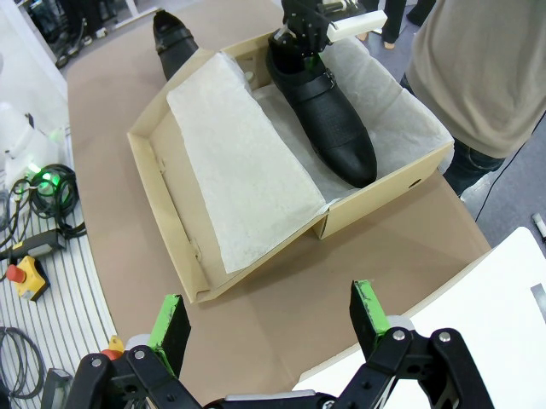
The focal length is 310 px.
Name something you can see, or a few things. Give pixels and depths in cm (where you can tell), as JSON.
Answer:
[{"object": "open box", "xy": [388, 189]}, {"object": "worktop", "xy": [111, 119], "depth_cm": 58.2}]

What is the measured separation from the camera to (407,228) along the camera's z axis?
45.1 centimetres

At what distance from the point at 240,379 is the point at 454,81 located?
2.169ft

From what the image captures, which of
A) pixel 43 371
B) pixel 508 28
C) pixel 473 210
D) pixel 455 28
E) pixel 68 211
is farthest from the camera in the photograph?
pixel 473 210

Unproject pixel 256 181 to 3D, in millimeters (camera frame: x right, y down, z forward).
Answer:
(-22, -37, 396)

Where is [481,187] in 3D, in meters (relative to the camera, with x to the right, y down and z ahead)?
(1.117, -0.122, 1.384)

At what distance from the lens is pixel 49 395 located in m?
0.45

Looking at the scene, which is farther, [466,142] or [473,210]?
[473,210]

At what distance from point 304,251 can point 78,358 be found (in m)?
0.53

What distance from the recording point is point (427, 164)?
398 mm

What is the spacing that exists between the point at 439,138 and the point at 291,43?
246mm

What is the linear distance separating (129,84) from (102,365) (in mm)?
695

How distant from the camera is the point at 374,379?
77 mm

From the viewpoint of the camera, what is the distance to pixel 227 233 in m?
0.42

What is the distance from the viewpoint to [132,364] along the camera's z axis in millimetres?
86

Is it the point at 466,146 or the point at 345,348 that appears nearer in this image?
the point at 345,348

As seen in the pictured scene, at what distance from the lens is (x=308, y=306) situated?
0.42 metres

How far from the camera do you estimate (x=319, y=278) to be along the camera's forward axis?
433mm
